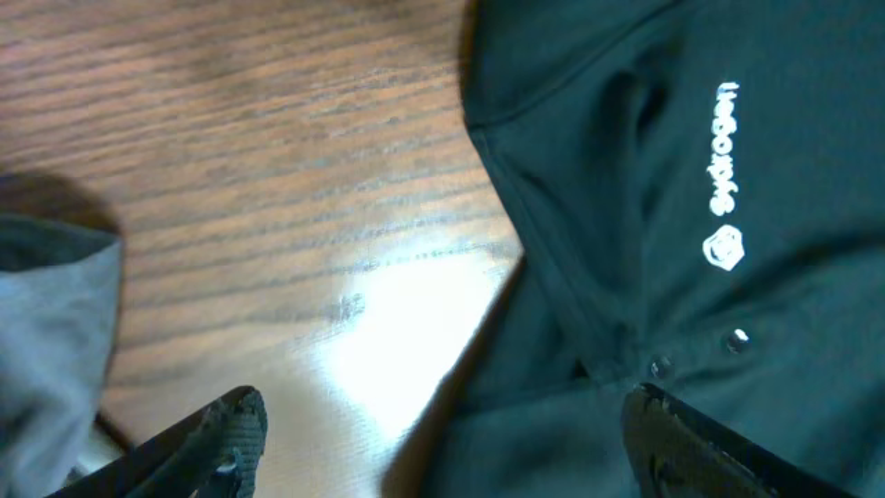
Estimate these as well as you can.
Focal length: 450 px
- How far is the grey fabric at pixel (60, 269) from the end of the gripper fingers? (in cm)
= 14.1
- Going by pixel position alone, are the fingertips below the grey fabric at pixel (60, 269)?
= yes
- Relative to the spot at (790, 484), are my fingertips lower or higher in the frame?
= higher
